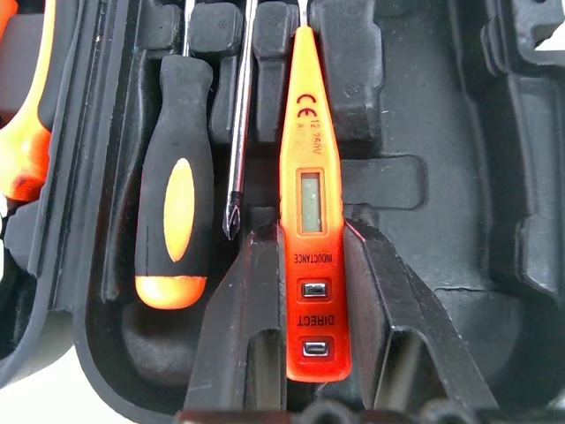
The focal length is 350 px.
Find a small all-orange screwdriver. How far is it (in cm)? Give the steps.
Position in the image: (311, 203)
Edge pixels: (280, 192), (341, 190)
Size in the image = √((341 − 280)² + (192 − 190)²) = 61 px
Physical size ≈ 1.6 cm
Depth = focal length × physical size ÷ size in the image = 350 × 1.6 ÷ 61 = 9.2 cm
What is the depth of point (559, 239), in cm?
8.9
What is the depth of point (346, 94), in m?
0.106
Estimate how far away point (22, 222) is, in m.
0.113
